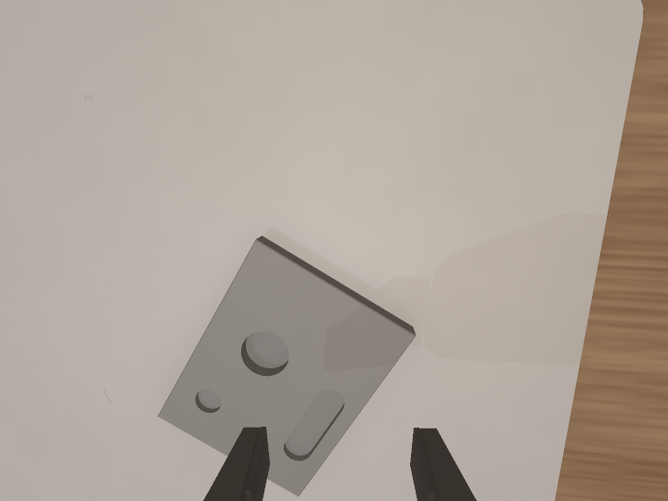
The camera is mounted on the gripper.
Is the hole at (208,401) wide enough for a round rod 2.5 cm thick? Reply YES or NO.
NO.
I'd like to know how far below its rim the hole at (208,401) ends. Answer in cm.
About 0.3 cm.
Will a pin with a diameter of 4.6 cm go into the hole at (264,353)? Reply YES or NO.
NO.
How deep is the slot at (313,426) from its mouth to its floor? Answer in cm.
About 0.3 cm.
